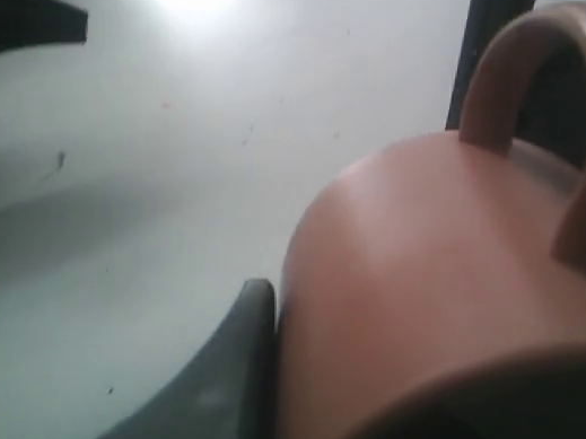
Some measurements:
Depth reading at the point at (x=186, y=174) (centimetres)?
roughly 44.5 centimeters
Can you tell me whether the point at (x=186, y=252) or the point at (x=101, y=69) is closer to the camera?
the point at (x=186, y=252)
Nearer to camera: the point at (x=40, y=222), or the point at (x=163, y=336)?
the point at (x=163, y=336)
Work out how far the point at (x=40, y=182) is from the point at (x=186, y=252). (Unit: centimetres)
roughly 15.2 centimeters
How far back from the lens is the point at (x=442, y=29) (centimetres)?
roughly 50.4 centimeters
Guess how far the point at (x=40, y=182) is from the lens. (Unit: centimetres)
roughly 45.9 centimeters
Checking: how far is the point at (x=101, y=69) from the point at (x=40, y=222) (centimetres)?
roughly 17.6 centimeters
